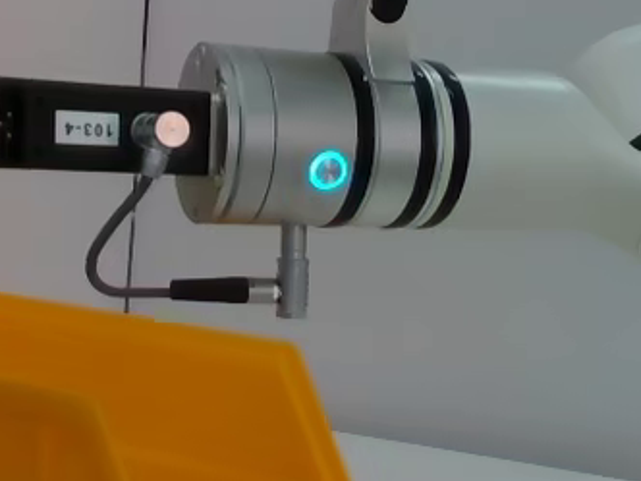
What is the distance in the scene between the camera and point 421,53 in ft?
2.710

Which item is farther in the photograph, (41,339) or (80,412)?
(41,339)

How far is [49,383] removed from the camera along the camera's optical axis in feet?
1.848

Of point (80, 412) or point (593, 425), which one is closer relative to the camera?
point (80, 412)

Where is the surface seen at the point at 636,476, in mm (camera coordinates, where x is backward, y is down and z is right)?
(-803, 163, 217)

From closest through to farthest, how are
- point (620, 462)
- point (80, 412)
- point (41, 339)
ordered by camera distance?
point (80, 412)
point (41, 339)
point (620, 462)

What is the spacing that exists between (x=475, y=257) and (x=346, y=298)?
0.100m

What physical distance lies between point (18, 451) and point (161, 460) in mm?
130

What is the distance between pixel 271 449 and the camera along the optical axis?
511 mm

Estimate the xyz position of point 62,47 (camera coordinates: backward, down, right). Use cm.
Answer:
(-78.8, -12.7, -16.9)

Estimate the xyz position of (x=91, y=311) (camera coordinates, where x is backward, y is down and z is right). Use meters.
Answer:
(-0.555, 0.033, -0.106)

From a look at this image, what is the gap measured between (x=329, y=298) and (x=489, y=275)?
119 mm

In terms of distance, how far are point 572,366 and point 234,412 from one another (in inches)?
14.08

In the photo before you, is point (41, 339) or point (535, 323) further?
point (535, 323)

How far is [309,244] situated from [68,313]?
319mm

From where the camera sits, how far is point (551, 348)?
31.90 inches

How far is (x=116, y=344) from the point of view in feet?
1.794

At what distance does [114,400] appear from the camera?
547 millimetres

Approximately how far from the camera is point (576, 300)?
2.637 ft

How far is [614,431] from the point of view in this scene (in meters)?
0.803

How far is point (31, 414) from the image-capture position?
16.03 inches

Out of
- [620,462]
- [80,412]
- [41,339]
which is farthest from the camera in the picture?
[620,462]

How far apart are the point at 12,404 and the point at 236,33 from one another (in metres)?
0.503
